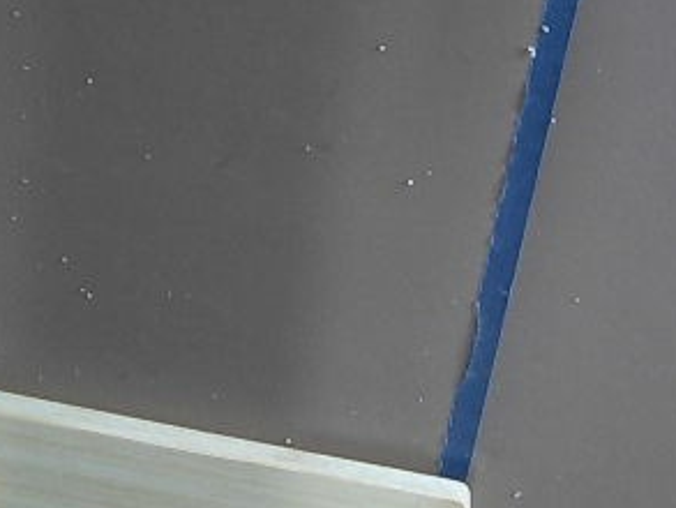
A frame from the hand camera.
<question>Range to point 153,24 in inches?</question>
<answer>13.3 in or so.</answer>
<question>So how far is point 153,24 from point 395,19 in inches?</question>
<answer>My estimate is 3.0 in.</answer>
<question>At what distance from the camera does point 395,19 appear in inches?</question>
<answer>Close to 12.9 in.</answer>
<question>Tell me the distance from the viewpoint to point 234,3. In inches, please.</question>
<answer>Its depth is about 13.1 in.</answer>
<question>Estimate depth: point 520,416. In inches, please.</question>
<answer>Point 520,416 sits about 13.7 in away.</answer>
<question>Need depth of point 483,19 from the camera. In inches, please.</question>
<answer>It's 12.7 in away.</answer>
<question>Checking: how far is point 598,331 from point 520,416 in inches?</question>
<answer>The distance is about 1.5 in.</answer>
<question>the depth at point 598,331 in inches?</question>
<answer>It's roughly 13.3 in from the lens.</answer>
